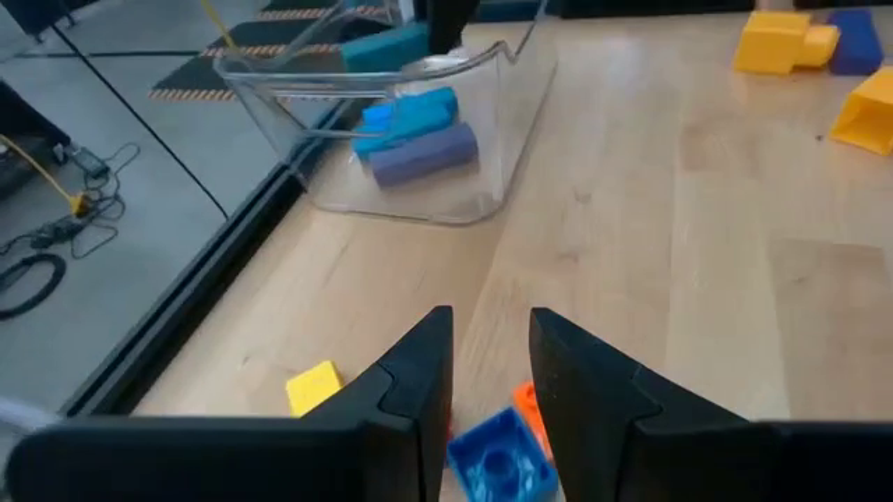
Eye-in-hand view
1. Exercise: find the lateral displacement from the fingertips to the blue block at 491,449. (in centimetres) Use a full sentence.
The horizontal offset in the image from the tool tip to the blue block at 491,449 is 0.6 cm right.
2. Approach-axis distance from fingertips to the blue block at 491,449, please. (in centimetres) Use a full sentence.
In the gripper's forward direction, the gap from the tips to the blue block at 491,449 measures 3.9 cm.
